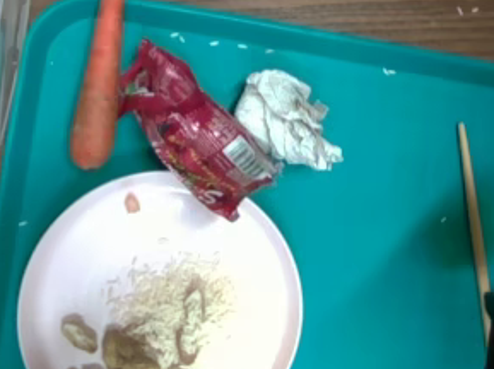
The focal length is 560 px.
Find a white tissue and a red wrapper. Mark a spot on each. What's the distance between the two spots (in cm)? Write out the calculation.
White tissue: pixel (279, 117), depth ~ 36.4 cm
Red wrapper: pixel (202, 144), depth ~ 37.5 cm
Gap across the image ~ 5.4 cm
Depth gap = 37.5 - 36.4 = 1.1 cm
Total distance = sqrt(gap across the image**2 + depth gap**2) = sqrt(5.4**2 + 1.1**2) = 5.5 cm
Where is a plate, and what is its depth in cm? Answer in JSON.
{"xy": [105, 240], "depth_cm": 37.5}
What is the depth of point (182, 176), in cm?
34.3
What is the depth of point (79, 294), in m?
0.37
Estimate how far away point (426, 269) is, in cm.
41.2
